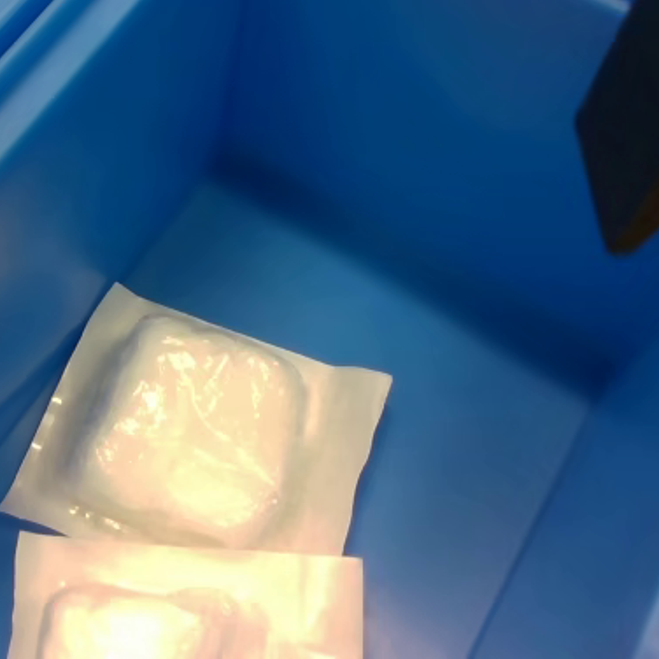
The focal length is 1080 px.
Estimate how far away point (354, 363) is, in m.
0.29
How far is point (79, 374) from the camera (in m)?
0.28
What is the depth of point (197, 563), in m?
0.25
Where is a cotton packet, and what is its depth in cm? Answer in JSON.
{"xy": [188, 432], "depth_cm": 26.0}
